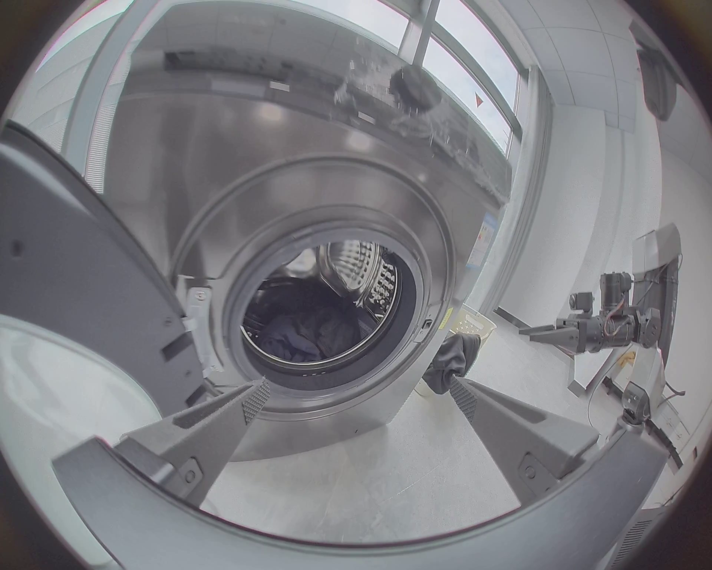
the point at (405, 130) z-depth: 18 centimeters.
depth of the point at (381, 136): 17 centimeters.
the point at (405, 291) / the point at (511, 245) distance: 181 centimeters.
